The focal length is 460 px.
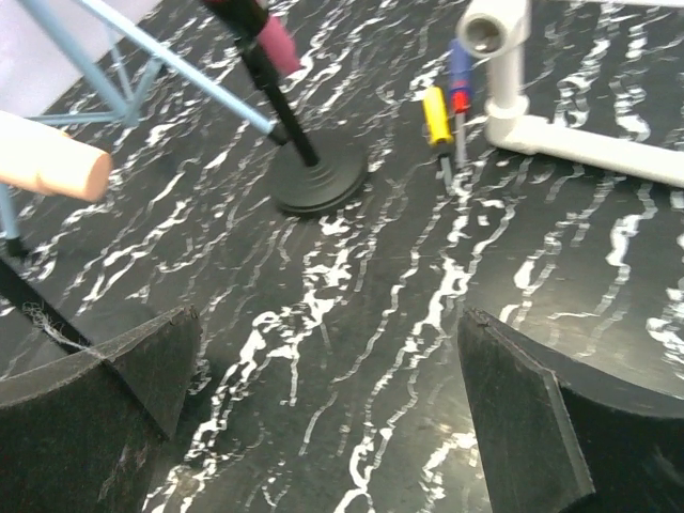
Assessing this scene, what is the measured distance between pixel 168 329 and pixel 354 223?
33.4 centimetres

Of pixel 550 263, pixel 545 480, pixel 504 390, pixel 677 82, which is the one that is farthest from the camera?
pixel 677 82

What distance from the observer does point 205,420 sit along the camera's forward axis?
0.386m

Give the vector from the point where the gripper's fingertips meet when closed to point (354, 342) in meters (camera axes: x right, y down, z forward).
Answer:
(0.016, 0.053, 0.237)

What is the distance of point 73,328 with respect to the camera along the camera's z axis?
31.8 cm

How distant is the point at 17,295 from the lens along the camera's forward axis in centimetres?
28.5

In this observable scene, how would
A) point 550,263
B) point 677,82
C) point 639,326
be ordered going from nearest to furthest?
point 639,326 → point 550,263 → point 677,82

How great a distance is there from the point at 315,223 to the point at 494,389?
0.362m

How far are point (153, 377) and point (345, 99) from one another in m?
0.488

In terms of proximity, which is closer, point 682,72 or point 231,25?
point 231,25

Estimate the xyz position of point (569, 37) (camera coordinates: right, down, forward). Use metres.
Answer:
(0.249, -0.240, 0.503)

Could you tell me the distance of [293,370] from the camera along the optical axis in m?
0.388

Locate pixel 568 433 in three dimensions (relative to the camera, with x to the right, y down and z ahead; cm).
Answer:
(3.8, 2.9, 7.5)

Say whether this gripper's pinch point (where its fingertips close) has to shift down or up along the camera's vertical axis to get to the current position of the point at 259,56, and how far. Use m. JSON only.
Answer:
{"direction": "up", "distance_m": 0.174}

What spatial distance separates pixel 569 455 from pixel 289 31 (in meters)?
0.692

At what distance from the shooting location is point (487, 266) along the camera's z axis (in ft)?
1.273

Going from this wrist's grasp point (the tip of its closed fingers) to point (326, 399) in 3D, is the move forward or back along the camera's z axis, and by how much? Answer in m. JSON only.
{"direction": "forward", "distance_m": 0.218}

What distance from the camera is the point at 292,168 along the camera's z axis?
486 mm

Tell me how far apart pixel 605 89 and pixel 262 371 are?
1.396 ft

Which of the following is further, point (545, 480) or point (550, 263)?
point (550, 263)

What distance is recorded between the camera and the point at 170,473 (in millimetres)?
371

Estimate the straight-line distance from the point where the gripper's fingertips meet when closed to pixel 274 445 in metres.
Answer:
0.251

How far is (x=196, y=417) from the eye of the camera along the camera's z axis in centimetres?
39.0

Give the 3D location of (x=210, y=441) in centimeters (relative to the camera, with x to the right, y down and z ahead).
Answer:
(-10.7, 15.1, 37.6)

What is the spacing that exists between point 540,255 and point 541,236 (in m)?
0.019

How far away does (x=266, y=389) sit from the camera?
386mm
